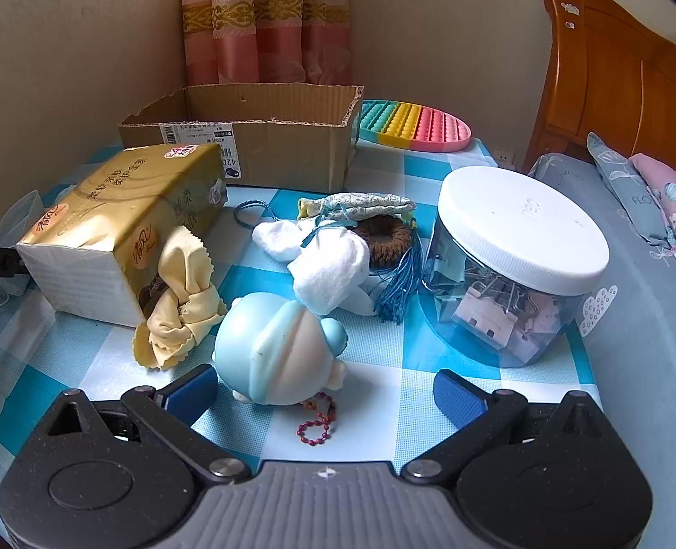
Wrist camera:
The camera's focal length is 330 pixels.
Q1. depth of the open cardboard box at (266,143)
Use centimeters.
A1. It's roughly 25.4 centimeters from the lens.

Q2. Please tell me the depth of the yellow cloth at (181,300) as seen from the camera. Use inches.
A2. About 6.2 inches from the camera.

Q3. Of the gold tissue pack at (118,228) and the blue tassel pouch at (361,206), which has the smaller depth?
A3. That would be the gold tissue pack.

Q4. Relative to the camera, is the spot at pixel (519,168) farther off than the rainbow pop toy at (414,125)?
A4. yes

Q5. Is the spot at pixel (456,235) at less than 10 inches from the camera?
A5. yes

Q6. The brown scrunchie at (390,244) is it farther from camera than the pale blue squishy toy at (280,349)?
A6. yes

